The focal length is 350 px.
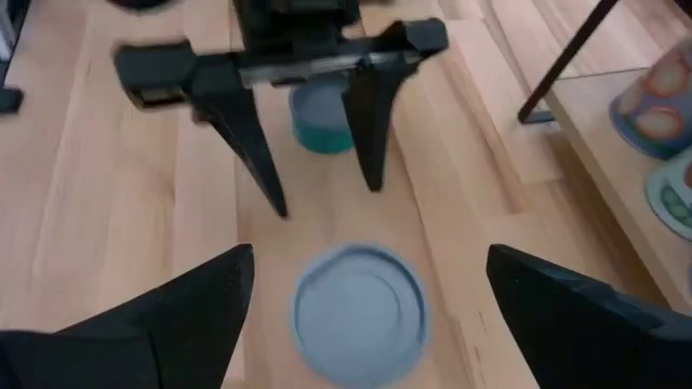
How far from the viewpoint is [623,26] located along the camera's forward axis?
0.385 m

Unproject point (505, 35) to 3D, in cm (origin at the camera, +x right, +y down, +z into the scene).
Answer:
(17.4, -17.3, 36.9)

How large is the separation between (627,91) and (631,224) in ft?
0.332

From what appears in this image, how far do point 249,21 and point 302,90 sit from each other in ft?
0.344

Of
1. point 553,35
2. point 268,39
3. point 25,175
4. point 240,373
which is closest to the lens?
point 268,39

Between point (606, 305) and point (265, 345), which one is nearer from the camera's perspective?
point (606, 305)

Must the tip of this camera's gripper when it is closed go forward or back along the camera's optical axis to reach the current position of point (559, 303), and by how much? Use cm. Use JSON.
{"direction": "back", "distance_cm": 3.3}

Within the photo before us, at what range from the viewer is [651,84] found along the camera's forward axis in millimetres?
234

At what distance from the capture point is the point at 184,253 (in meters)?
0.247

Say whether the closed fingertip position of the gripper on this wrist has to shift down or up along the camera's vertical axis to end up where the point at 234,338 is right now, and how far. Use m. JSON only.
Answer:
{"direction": "down", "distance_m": 0.018}

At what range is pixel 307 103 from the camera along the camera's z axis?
0.277 metres

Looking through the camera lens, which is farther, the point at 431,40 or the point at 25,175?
the point at 25,175

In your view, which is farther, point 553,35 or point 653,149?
point 553,35

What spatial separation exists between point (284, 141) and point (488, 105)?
191 mm

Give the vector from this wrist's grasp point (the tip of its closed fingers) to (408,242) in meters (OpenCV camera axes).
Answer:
(0.039, 0.015, 0.152)

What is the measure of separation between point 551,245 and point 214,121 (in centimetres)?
25.4

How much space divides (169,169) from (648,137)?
1.165 feet

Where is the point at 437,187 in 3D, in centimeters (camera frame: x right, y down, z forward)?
(7.7, -0.8, 28.3)

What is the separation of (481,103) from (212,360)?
32.0 cm

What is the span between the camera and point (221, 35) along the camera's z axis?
349mm

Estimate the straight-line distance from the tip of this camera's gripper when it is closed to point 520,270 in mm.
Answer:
40

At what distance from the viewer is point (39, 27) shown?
34.0cm

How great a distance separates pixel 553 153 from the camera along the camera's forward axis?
0.304 meters

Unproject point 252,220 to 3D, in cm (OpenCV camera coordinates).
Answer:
(-6.7, 1.8, 26.2)

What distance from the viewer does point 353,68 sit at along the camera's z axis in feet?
0.704

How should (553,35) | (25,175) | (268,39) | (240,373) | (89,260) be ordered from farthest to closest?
(553,35) → (25,175) → (89,260) → (240,373) → (268,39)

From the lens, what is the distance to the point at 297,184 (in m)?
0.278
